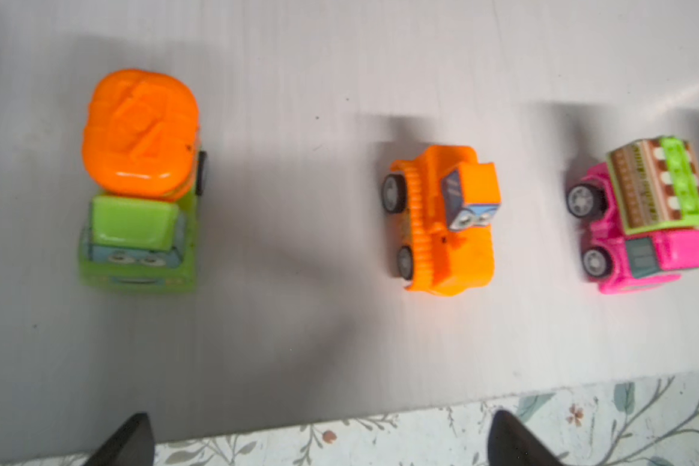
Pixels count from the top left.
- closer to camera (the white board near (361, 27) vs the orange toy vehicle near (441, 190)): orange toy vehicle
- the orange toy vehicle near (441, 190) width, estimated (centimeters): 2.9
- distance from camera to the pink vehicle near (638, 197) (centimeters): 14.0
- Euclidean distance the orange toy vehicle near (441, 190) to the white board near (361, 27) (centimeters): 7.5
